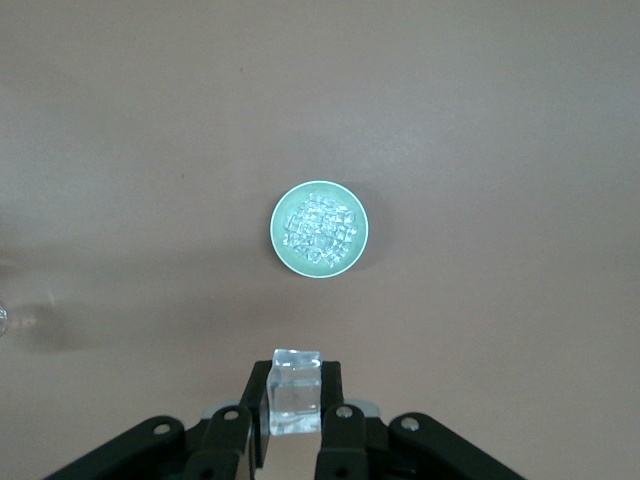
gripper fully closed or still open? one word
Open
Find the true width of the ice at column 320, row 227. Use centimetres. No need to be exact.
~9 cm
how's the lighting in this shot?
dim and soft, with faint shadows
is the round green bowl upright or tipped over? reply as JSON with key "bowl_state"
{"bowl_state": "upright"}
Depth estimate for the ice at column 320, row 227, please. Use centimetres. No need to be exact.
~56 cm
